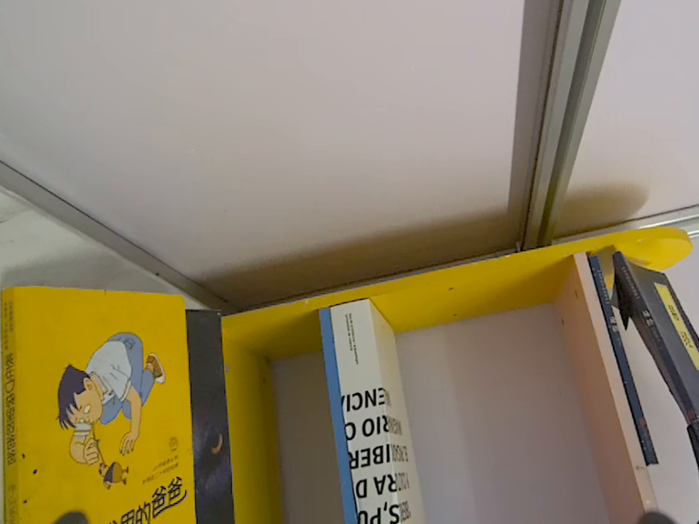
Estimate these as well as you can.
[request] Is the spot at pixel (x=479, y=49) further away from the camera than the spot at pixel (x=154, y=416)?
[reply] No.
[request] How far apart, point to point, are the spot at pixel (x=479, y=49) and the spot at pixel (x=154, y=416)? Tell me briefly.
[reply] approx 13.3 inches
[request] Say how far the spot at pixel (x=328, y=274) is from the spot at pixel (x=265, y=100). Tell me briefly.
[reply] Approximately 15.5 inches.
